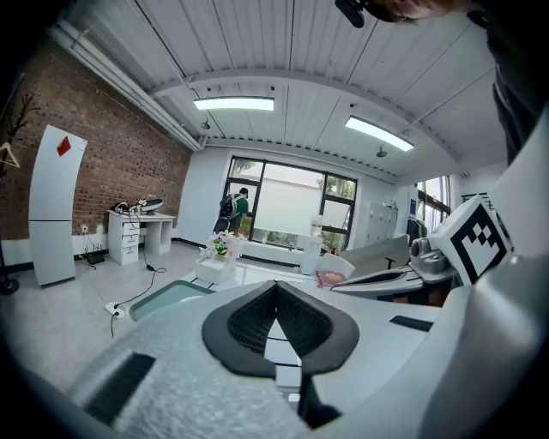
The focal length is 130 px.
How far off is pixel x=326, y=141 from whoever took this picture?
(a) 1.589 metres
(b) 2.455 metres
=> b
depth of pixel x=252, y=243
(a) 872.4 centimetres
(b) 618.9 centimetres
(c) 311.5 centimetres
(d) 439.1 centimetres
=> c
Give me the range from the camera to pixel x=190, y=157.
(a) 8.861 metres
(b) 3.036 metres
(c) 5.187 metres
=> b
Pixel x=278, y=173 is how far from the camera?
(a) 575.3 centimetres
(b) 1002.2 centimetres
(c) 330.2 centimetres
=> c
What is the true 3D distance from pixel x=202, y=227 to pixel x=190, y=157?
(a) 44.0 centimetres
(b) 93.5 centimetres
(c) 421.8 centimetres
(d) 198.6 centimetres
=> d
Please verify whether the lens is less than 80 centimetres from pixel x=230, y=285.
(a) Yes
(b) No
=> a
